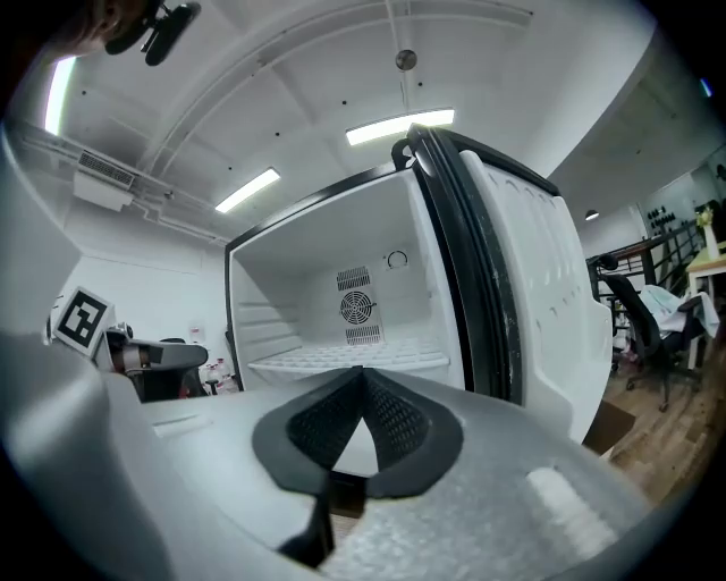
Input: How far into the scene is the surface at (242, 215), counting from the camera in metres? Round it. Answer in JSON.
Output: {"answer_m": 2.78}
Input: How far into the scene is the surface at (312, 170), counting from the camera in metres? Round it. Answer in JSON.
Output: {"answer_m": 2.35}
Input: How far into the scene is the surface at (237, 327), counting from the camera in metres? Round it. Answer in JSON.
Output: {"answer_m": 0.28}
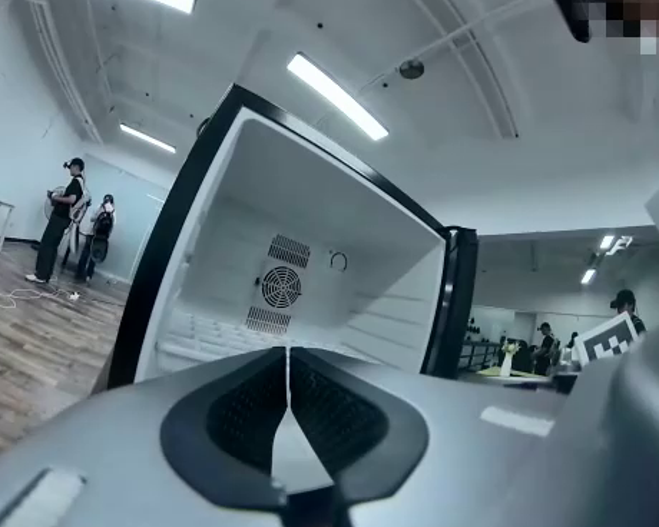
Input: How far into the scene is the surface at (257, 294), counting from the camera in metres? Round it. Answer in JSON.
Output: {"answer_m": 0.37}
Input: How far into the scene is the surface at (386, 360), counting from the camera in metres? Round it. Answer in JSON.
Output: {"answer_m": 0.37}
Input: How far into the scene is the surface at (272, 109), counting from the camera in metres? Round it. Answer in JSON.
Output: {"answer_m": 0.18}
